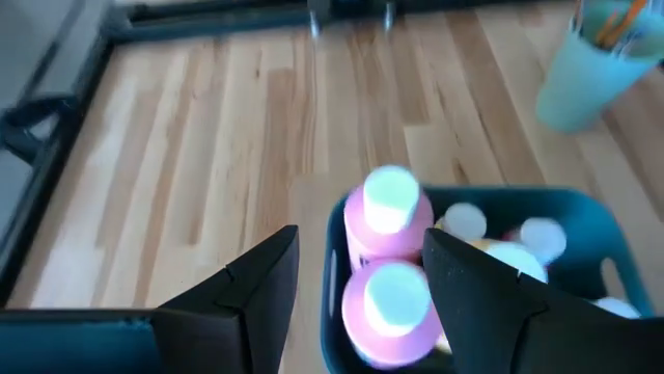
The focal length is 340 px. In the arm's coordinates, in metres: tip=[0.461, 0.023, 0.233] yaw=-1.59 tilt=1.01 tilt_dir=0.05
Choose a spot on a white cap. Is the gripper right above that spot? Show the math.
White cap: pixel (390, 188)
Where the gripper would land: (369, 293)
Gap right in the picture ≈ 0.014 m
Gap up in the picture ≈ 0.049 m
Picture right, in the arm's axes = (cos(yaw), sin(yaw)) = (cos(-1.59), sin(-1.59)) = (-0.019, -1.000)
Picture up, in the arm's axes = (-sin(yaw), cos(yaw)) = (1.000, -0.019)
Move = gap right × picture right + gap up × picture up = 0.014 × (-0.019, -1.000) + 0.049 × (1.000, -0.019) = (0.049, -0.015) m
Goal = tip + move = (0.461, 0.023) + (0.049, -0.015) = (0.510, 0.008) m
Length of the move = √(0.049² + (-0.015)²) = 0.051 m
Lined up (within 0.02 m)? 0.051 ≥ 0.02, so no
